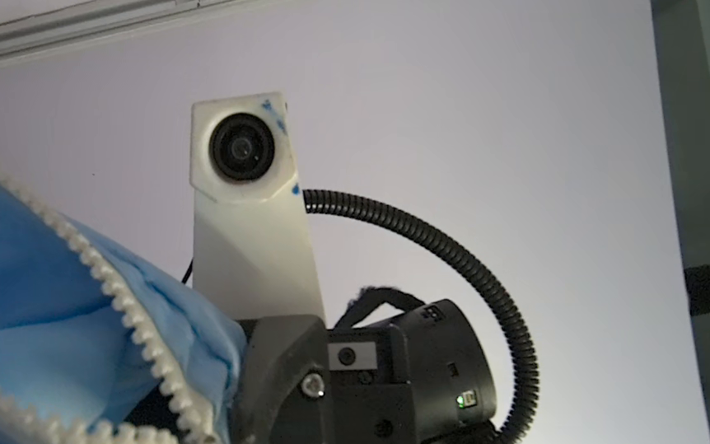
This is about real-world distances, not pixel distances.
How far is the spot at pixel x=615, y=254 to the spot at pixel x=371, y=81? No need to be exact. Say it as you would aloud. Fifteen inches
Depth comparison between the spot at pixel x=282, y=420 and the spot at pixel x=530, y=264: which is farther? The spot at pixel x=530, y=264
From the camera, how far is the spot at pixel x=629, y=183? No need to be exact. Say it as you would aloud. Thirty-three inches
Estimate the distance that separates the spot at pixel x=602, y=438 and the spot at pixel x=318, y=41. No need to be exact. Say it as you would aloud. Twenty-four inches
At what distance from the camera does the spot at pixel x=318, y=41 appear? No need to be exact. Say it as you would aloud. Thirty inches
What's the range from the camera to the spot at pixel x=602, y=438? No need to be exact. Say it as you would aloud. Thirty-three inches
